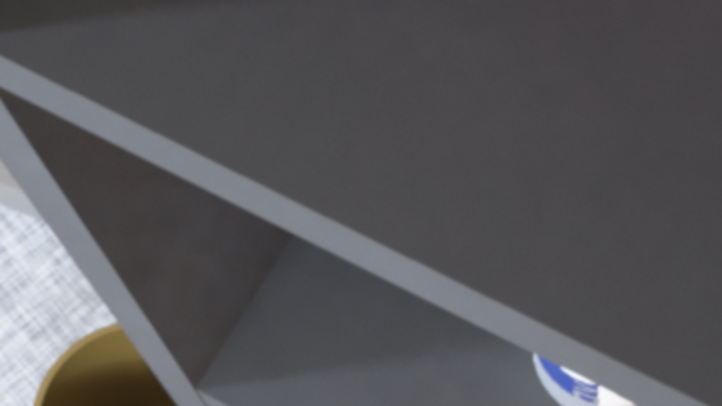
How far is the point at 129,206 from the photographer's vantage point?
0.361 meters

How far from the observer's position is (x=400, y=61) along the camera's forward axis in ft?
0.861

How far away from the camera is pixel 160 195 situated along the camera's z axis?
0.373 m

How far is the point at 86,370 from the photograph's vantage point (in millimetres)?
609
